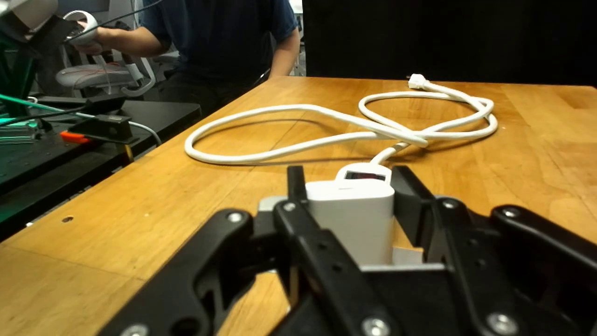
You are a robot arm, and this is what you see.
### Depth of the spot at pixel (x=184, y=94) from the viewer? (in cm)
115.2 cm

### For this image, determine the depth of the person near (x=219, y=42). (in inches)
40.4 in

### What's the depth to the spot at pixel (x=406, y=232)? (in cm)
15.7 cm

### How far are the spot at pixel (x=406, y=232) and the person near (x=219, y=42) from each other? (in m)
1.004 m

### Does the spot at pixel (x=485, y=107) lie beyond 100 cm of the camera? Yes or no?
no

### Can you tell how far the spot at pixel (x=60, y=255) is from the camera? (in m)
0.261 m

